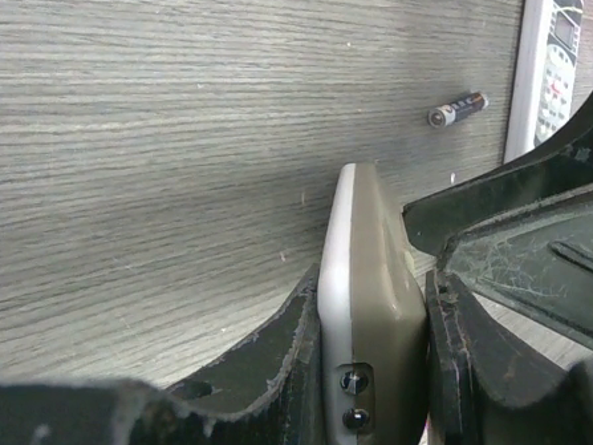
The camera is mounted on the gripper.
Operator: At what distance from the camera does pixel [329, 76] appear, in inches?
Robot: approx. 9 in
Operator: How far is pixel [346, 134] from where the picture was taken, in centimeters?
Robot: approx. 23 cm
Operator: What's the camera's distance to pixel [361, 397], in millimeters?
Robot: approx. 106 mm
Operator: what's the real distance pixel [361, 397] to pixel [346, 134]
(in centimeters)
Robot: approx. 14 cm
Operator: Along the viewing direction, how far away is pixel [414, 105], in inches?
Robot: approx. 10 in
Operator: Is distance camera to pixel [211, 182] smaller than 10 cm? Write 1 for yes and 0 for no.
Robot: 0
